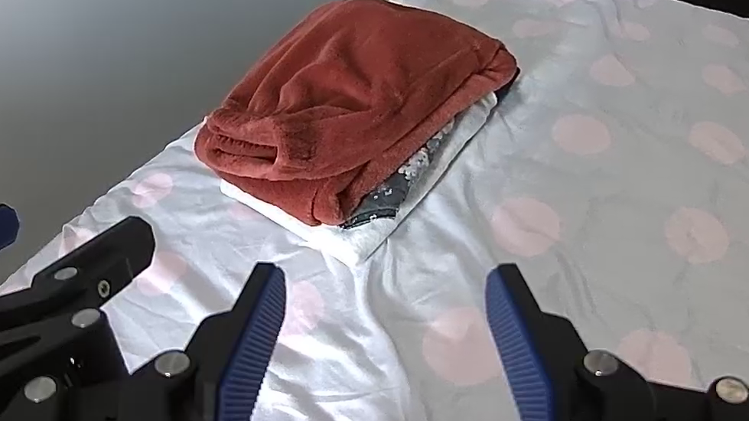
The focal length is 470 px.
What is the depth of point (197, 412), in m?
0.072
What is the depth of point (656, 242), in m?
0.384
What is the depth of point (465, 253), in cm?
43.5
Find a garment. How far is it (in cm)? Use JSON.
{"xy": [355, 89], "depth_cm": 46.0}
